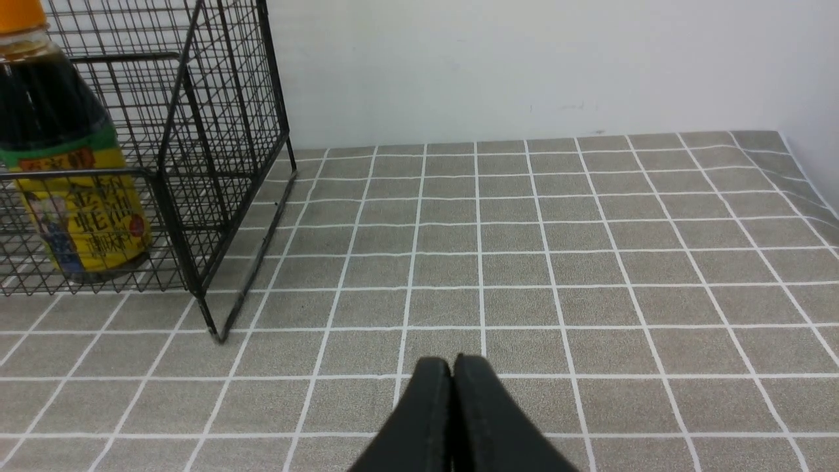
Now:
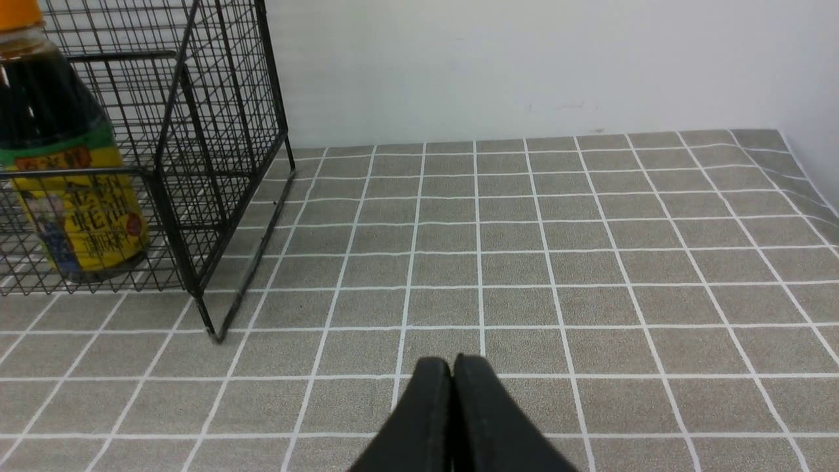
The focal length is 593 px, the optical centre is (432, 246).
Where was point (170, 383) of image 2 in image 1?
[172, 382]
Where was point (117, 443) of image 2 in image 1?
[120, 442]
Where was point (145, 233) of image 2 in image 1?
[147, 233]
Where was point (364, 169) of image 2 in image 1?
[365, 170]
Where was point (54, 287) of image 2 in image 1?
[56, 287]
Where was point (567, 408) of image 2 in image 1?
[567, 408]
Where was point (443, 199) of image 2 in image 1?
[444, 200]
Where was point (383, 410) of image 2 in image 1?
[385, 410]
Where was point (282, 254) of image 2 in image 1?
[284, 255]
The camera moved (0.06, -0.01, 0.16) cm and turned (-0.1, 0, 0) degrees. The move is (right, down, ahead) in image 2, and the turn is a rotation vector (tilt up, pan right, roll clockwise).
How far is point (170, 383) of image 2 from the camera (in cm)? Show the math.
Same point in image 1: (172, 382)
Lens distortion: small
Without the rotation = (172, 382) rotated by (0.1, 0, 0) degrees = (172, 381)
Parallax in x = 172 - 170 = 2 px, too small to triangulate
Estimated depth ≈ 33.9 cm
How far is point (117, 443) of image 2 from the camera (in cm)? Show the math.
Same point in image 1: (120, 442)
Lens distortion: small
Without the rotation = (120, 442) rotated by (0.1, 0, 0) degrees = (120, 441)
Parallax in x = 120 - 117 = 3 px, too small to triangulate
Estimated depth ≈ 30.6 cm
